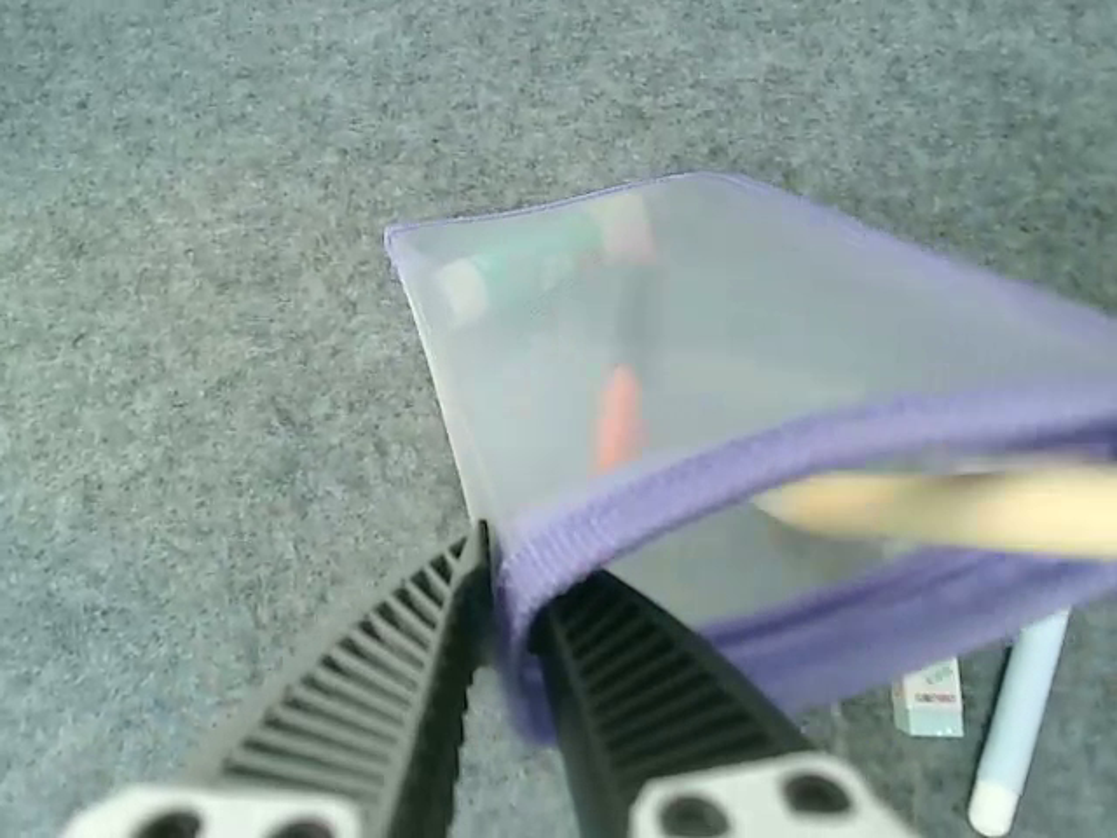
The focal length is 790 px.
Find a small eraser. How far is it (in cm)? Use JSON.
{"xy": [929, 699], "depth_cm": 24.3}
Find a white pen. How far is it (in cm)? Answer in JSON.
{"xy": [1021, 727], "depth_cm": 24.6}
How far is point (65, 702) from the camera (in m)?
0.265
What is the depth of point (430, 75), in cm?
31.6
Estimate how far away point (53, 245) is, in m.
0.306
